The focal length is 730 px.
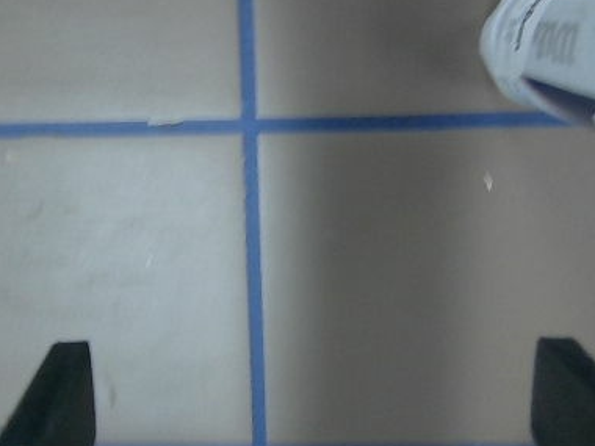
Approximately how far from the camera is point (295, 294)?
1.603 ft

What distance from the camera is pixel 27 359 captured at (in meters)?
0.500

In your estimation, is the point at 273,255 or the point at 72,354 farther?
the point at 273,255

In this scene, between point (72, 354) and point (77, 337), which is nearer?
point (72, 354)

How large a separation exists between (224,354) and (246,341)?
18 mm

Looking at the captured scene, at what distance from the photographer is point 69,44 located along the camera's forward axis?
0.438 m

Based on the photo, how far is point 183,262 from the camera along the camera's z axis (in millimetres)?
481

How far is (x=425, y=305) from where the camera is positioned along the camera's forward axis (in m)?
0.492

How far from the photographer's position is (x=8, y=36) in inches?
17.18

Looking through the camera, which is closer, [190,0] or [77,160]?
[190,0]

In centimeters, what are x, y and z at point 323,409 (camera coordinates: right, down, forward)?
(1.7, 12.8, 51.4)

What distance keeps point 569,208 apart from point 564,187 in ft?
0.049

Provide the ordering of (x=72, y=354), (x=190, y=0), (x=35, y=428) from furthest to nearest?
1. (x=190, y=0)
2. (x=72, y=354)
3. (x=35, y=428)

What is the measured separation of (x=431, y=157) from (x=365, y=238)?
0.067m

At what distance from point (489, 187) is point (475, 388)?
0.141 meters

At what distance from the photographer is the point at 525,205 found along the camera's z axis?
472 millimetres

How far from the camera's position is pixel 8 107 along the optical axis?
0.449 m

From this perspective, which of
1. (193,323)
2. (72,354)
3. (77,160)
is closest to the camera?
(72,354)

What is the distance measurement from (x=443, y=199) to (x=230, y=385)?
0.191m

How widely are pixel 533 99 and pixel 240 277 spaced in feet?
0.719

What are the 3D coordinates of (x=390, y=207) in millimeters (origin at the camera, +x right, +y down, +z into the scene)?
(59, -10, 472)

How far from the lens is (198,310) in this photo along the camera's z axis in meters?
0.491

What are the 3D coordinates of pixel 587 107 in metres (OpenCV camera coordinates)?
(0.112, -0.045, 0.287)
